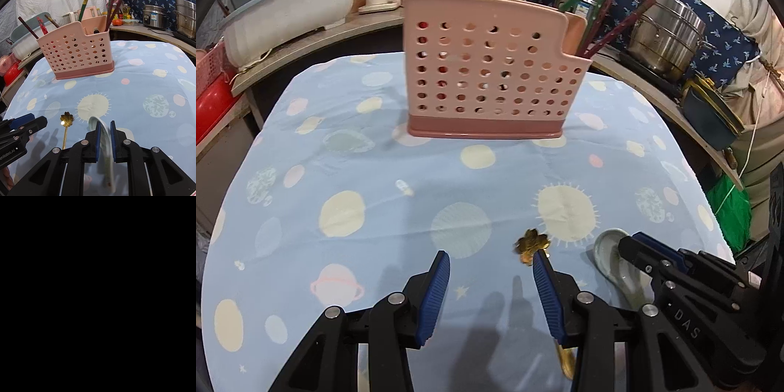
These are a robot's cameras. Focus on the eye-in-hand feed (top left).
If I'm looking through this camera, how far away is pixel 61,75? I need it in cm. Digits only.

26.4

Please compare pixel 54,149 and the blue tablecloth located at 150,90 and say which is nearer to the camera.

pixel 54,149

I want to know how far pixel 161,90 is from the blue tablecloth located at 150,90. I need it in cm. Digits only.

2.6

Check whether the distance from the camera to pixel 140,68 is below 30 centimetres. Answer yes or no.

yes

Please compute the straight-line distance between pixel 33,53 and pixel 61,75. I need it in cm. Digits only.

56.1

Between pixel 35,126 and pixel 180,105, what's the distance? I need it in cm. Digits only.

24.7

